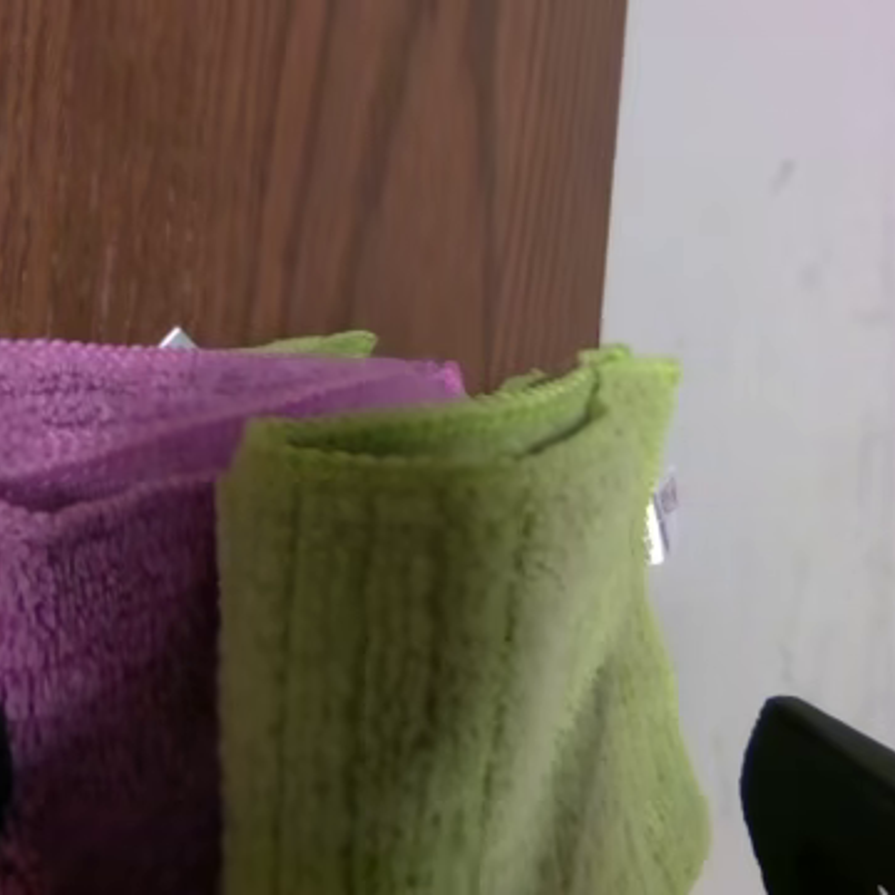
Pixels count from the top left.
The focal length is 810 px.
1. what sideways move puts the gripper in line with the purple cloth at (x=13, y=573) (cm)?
4.2 centimeters left.
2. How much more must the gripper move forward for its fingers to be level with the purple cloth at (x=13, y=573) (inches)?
0.4 inches.
